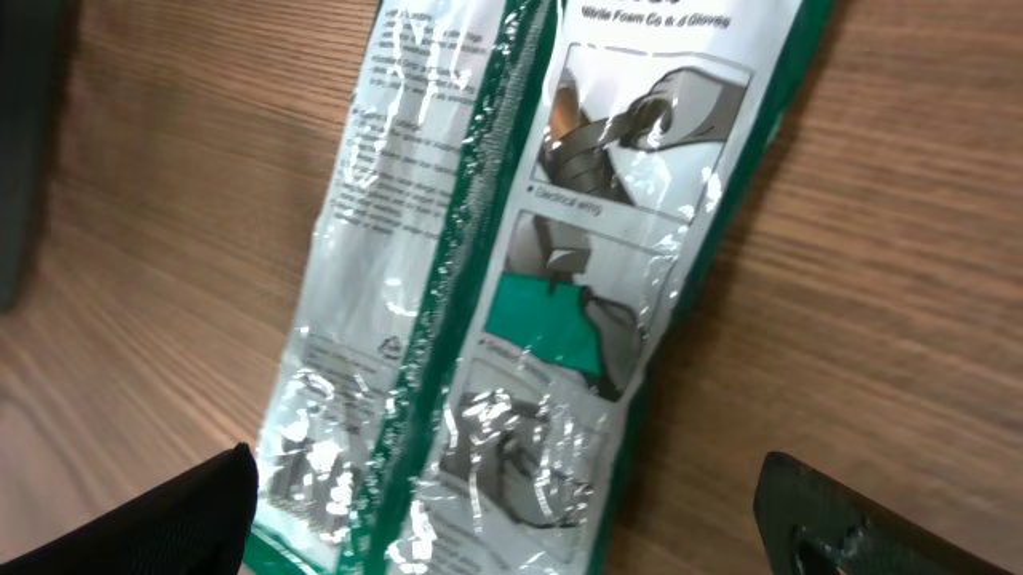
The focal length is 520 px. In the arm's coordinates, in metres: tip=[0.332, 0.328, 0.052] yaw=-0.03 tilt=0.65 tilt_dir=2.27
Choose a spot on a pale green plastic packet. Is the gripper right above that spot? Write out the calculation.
Pale green plastic packet: pixel (566, 277)
Spot straight below the gripper: (582, 427)
Gap right in the image ≈ -0.006 m
Gap up in the image ≈ 0.039 m
Image right, in the arm's axes = (cos(yaw), sin(yaw)) = (cos(-0.03), sin(-0.03)) = (1.000, -0.030)
Image up, in the arm's axes = (-sin(yaw), cos(yaw)) = (0.030, 1.000)
Move = gap right × image right + gap up × image up = -0.006 × (1.000, -0.030) + 0.039 × (0.030, 1.000) = (-0.005, 0.039) m
New position = tip + move = (0.332, 0.328) + (-0.005, 0.039) = (0.327, 0.367) m
Length of the move = √((-0.005)² + 0.039²) = 0.039 m
Lined up (within 0.02 m)? 0.039 ≥ 0.02, so no
